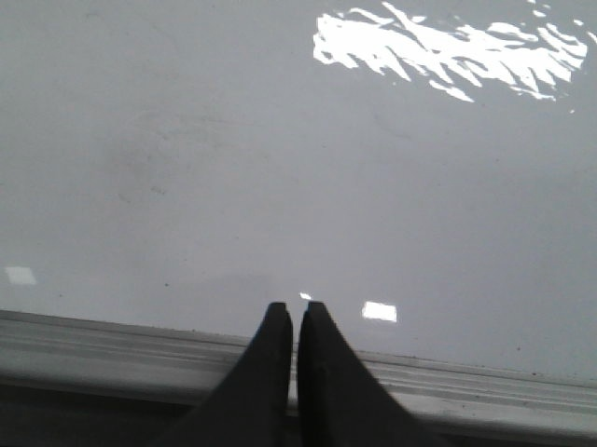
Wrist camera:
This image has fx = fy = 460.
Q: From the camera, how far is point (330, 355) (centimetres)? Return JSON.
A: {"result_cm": 8.7}
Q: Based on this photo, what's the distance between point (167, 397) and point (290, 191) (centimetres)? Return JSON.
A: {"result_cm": 7.9}
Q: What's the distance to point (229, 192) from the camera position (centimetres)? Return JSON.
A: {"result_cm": 16.8}
